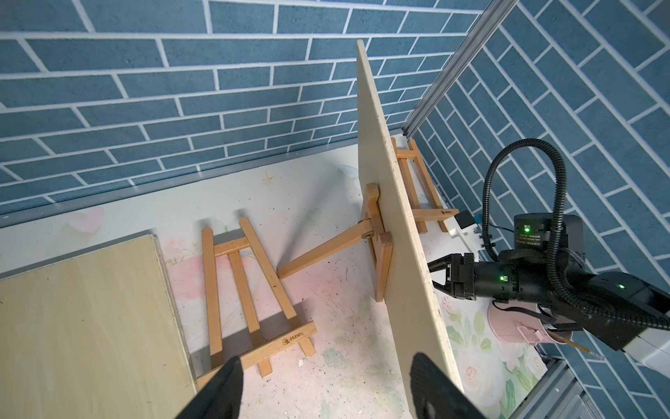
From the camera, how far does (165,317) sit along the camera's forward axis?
1.285ft

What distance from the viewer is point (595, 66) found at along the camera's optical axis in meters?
0.43

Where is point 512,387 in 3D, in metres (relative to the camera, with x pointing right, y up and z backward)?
(0.428, -0.350, -0.540)

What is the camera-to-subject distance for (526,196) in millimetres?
583

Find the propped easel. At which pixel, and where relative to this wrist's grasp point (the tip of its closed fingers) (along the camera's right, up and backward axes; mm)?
[379, 254], offset (70, 13, -223)

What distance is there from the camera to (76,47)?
26.5 cm

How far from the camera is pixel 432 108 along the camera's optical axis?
2.324 feet

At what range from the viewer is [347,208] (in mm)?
581

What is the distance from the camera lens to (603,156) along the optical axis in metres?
0.45

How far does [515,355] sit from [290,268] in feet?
1.94

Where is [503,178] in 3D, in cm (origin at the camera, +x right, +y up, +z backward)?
(46.4, 11.3, -61.8)

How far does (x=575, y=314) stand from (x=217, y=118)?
0.60 m

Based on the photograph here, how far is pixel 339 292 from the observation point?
0.50m

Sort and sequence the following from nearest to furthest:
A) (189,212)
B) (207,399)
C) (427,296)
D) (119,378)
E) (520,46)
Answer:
(207,399) → (427,296) → (119,378) → (189,212) → (520,46)

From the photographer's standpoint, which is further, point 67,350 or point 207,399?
point 67,350

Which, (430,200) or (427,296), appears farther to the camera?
(430,200)

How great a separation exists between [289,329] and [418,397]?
39.8 cm

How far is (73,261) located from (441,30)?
79.8 centimetres
